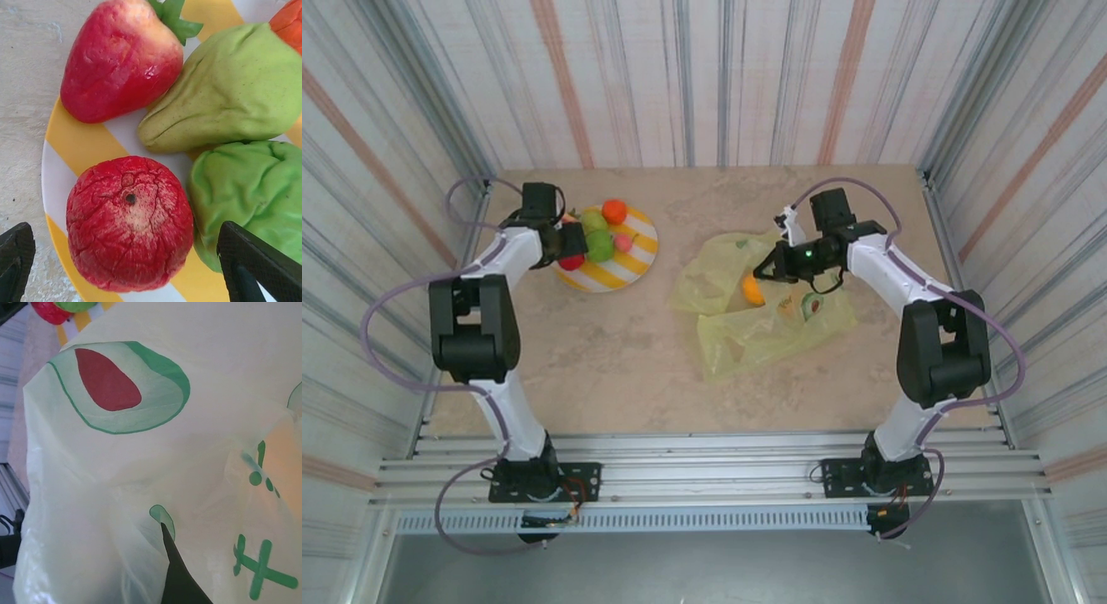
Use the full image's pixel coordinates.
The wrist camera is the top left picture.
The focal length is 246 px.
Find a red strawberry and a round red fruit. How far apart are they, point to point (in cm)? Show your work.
Red strawberry: at (119, 60), depth ≈ 12.2 cm
Round red fruit: at (128, 223), depth ≈ 9.5 cm
Offset across the image ≈ 7.3 cm
Depth offset = 12.2 - 9.5 = 2.7 cm
Straight-line distance = √(offset across the image² + depth offset²) = √(7.3² + 2.7²) = 7.8 cm
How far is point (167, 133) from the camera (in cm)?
14.3
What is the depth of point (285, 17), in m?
0.139
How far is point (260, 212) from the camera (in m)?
0.102
